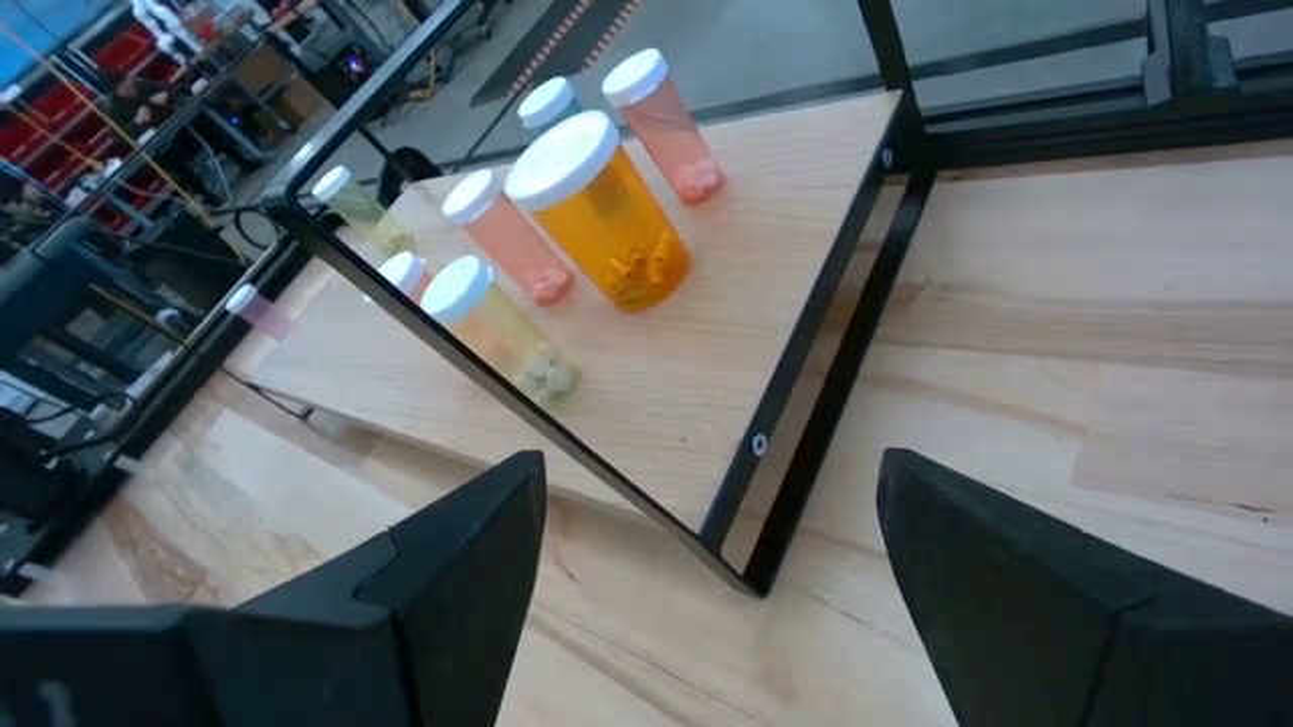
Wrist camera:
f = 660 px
(1) Is the pink bottle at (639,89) narrow enough relative to a 5.1 cm gripper opening? Reply YES or NO.
Solution: YES.
(2) How do I get the white cap at (562,160) to the location of the pink bottle at (639,89)? Answer in camera directions: left/right, up/down, forward/back. Roughly is fine.
Solution: Right 3 cm; up 3 cm; forward 3 cm.
